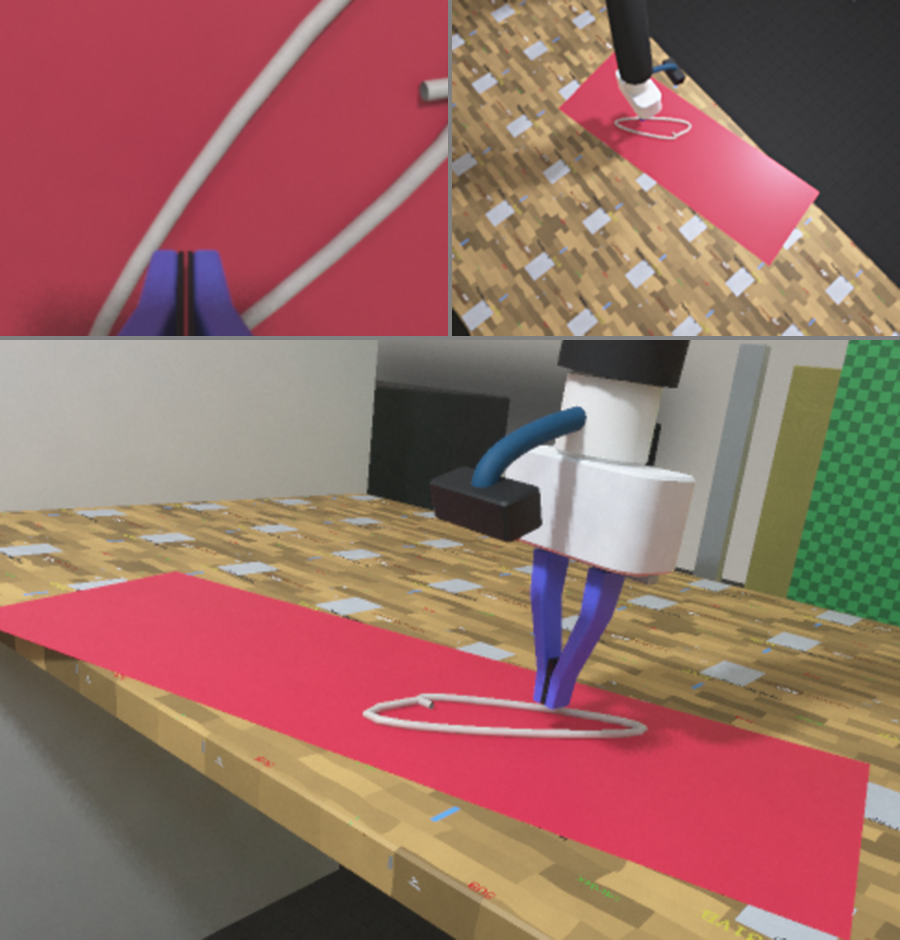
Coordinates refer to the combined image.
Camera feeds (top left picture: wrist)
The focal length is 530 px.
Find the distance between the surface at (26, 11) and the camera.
13.5 centimeters
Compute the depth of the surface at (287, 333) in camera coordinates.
18.1 centimeters
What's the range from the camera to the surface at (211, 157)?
14.9 centimeters
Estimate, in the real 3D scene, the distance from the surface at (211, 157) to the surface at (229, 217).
2.3 centimeters
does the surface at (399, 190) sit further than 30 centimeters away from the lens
no
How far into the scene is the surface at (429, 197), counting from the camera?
16.7 centimeters
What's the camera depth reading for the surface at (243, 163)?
15.7 centimeters
